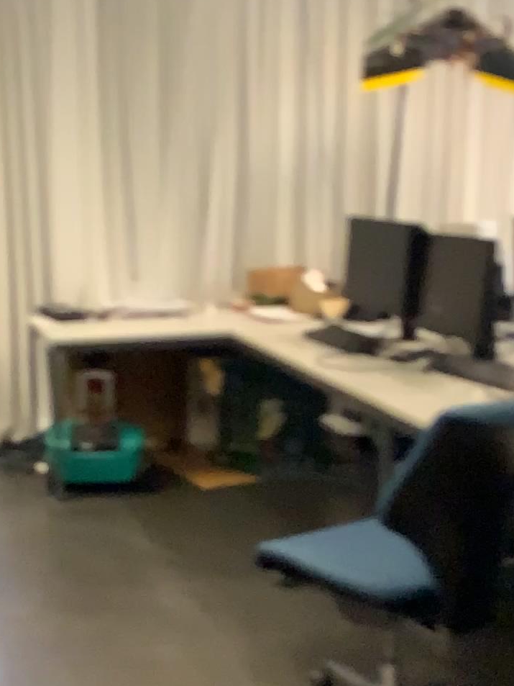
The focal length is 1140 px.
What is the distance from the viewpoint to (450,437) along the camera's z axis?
2.41 metres

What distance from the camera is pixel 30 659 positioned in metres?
3.32

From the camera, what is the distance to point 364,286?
15.9 feet

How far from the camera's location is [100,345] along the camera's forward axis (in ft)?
16.2

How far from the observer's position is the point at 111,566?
4.12 meters

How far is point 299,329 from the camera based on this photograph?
4.78 m
